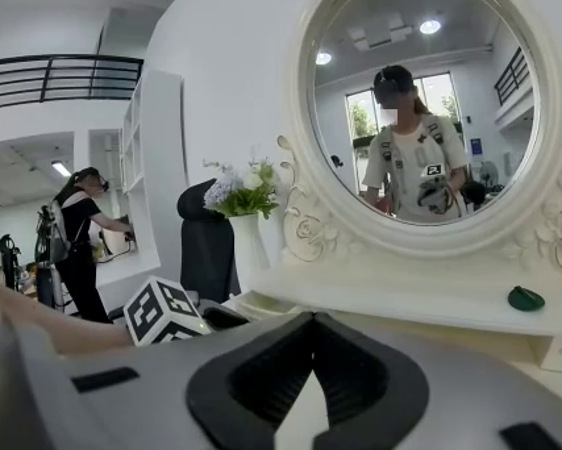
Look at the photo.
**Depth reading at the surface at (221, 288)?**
~72.3 centimeters

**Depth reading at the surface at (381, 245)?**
~32.9 centimeters

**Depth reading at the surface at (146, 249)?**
~153.7 centimeters

